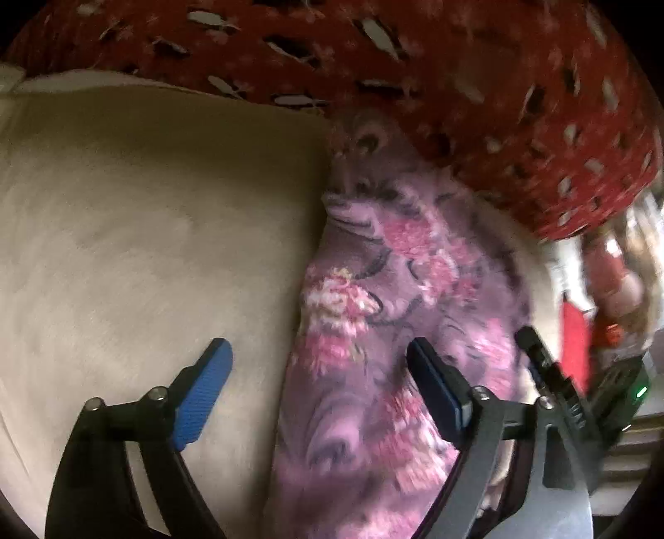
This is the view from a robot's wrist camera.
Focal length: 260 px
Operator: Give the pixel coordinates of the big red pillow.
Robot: (x=415, y=71)
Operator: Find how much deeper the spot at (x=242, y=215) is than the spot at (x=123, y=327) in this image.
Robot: Around 3.9 centimeters
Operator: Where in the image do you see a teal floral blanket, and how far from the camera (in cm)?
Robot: The camera can't see the teal floral blanket from here.
